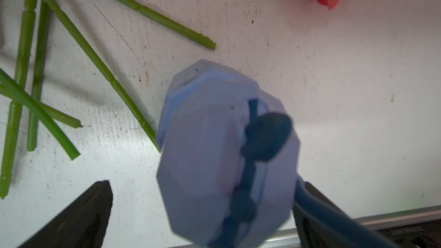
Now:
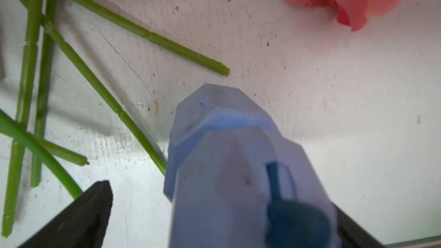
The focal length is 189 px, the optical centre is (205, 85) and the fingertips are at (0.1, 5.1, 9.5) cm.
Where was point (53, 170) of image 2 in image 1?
[49, 128]
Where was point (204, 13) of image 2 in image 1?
out of view
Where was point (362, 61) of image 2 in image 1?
[340, 41]
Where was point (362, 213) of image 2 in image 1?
[339, 186]
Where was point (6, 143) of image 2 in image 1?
[3, 109]
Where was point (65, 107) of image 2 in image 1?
[61, 75]
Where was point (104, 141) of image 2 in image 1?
[97, 109]
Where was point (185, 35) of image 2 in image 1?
[174, 10]
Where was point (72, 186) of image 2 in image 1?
[68, 145]
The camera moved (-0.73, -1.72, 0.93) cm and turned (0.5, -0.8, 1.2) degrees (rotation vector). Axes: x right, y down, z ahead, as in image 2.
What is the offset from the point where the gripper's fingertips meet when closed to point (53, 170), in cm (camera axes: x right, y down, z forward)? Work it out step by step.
In image 1: (49, 128)
Lens distortion: small
Without the rotation = (49, 128) rotated by (-0.5, 0.8, -1.2) degrees = (54, 132)
Parallax in y = 132 - 170 = -38 px
Pixels from centre = 132 - 85 = 47 px
Depth = (focal length * move down - pixels from centre * move ahead) / parallax = (189 * (-1.72) - 47 * 0.93) / (-38) = (-325.08 - 43.71) / (-38) = -368.79 / (-38) = 9.7 cm
Right of the camera ≈ -7.8 cm
Down from the camera ≈ 4.1 cm
Offset = (right, down, depth) - fingertips = (-7.8, 4.1, 9.7) - (0.1, 5.1, 9.5) = (-7.9, -1.0, 0.2) cm
Would the fingertips close on that exact spot? no
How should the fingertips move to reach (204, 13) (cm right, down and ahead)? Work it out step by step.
In image 1: out of view, so can't triangulate
Depth by eye ≈ 12.4 cm
Right of the camera ≈ -0.1 cm
Down from the camera ≈ -4.5 cm
Offset = (right, down, depth) - fingertips = (-0.1, -4.5, 12.4) - (0.1, 5.1, 9.5) = (-0.2, -9.6, 2.9) cm
Would the fingertips close on that exact spot? no
